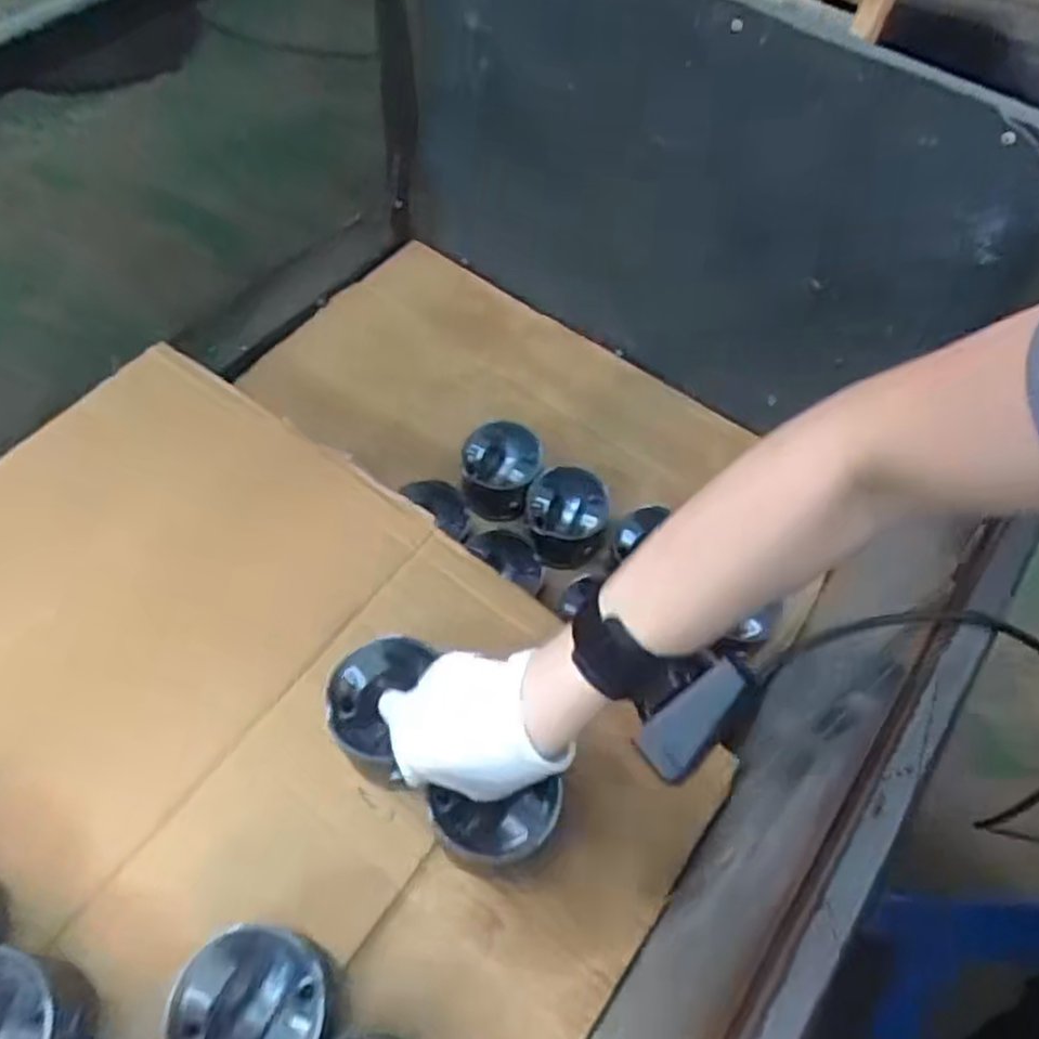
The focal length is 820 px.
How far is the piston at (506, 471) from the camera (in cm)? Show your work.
Edges: (501, 420), (501, 522)
Real span ≈ 11.4 cm
Span in the image = 522 - 420 = 102 px
Depth = focal length × real span / span in the image = 820 × 11.4 / 102 = 91.6 cm
